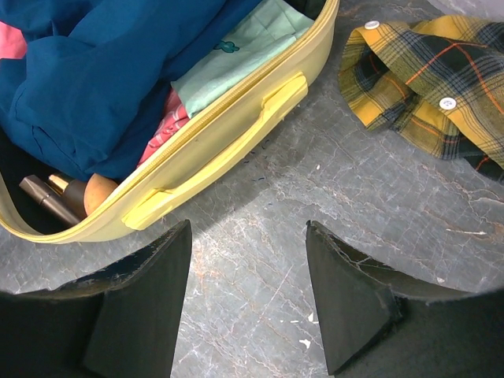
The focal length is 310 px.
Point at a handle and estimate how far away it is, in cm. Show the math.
Pixel: (277, 104)
Edges: (133, 228), (307, 83)
Span in the image = sqrt((307 - 133)**2 + (228 - 83)**2) = 226 px
Actual span ~ 21.3 cm
Distance from the camera = focal length * actual span / span in the image = 310 * 21.3 / 226 = 29.2 cm
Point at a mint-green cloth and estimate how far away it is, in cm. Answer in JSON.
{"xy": [273, 25], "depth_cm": 31.1}
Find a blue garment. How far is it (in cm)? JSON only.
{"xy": [83, 98], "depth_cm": 23.7}
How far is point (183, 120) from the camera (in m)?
0.299
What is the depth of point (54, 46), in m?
0.255
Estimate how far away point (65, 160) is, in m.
0.324
